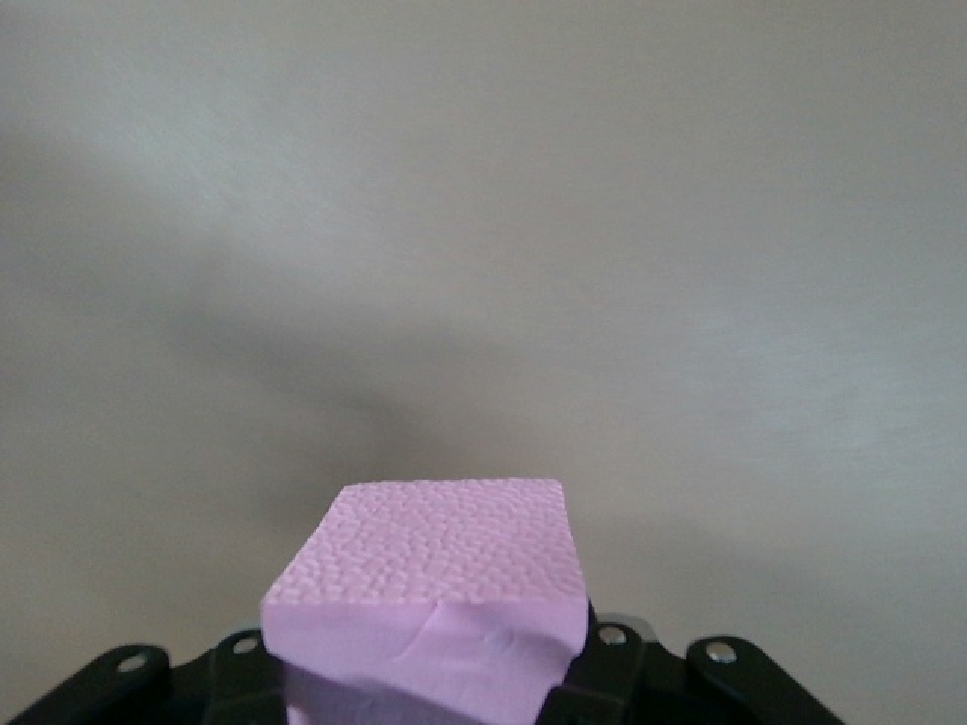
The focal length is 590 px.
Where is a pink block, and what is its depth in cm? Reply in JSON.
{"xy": [431, 592], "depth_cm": 10.1}
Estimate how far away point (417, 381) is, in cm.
28.8
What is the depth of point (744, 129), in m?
0.265
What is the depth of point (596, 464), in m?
0.277
